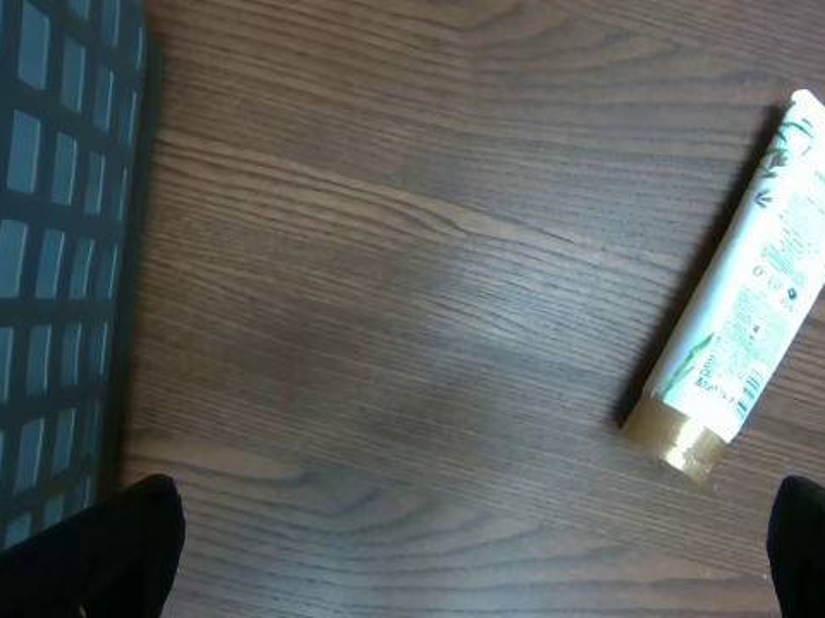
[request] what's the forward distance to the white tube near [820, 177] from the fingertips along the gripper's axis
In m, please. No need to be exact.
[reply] 0.22m
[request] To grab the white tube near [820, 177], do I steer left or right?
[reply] right
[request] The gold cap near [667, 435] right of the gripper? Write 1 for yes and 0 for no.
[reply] 1
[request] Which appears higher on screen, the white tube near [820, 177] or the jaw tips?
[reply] the white tube near [820, 177]
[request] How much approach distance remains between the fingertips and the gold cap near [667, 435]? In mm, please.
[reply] 150mm
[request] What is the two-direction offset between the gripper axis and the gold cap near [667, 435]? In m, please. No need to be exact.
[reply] 0.10m to the right; 0.10m down
